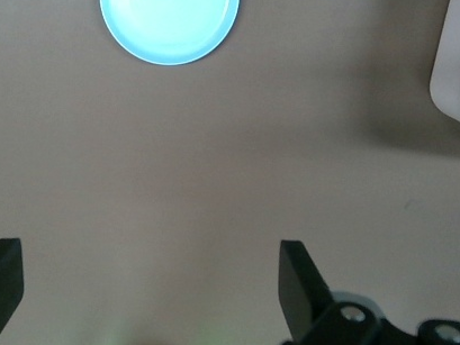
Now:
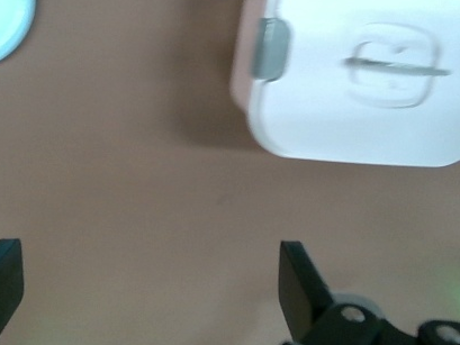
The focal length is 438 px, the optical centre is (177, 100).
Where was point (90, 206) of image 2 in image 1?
[275, 197]
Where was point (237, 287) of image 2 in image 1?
[420, 299]
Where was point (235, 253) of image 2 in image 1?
[420, 263]
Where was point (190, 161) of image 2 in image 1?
[378, 161]
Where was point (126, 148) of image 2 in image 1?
[314, 144]
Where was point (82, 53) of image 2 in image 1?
[279, 50]
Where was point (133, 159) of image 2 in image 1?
[320, 155]
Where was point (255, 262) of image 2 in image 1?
[443, 275]
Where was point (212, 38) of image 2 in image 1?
[410, 37]
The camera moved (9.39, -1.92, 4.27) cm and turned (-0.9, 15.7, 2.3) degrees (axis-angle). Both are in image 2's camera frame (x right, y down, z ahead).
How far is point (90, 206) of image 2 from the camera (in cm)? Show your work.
Match in image 1: (275, 197)
Lens distortion: small
Corrected for the turn = (275, 197) rotated by (0.9, -15.7, -2.3) degrees = (157, 186)
Shift in x = 157 - 90 = 67 px
Pixels from centre = 157 - 177 = -20 px
Depth = (focal length * move right - pixels from centre * move ahead) / shift = (438 * 9.39 - (-20) * 4.27) / 67 = (4112.82 - (-85.4)) / 67 = 4198.22 / 67 = 62.7 cm
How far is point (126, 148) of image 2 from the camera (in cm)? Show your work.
Match in image 1: (314, 144)
Lens distortion: small
Corrected for the turn = (314, 144) rotated by (0.9, -15.7, -2.3) degrees = (191, 132)
Shift in x = 191 - 126 = 65 px
Pixels from centre = 191 - 177 = 14 px
Depth = (focal length * move right - pixels from centre * move ahead) / shift = (438 * 9.39 - 14 * 4.27) / 65 = (4112.82 - 59.78) / 65 = 4053.04 / 65 = 62.4 cm
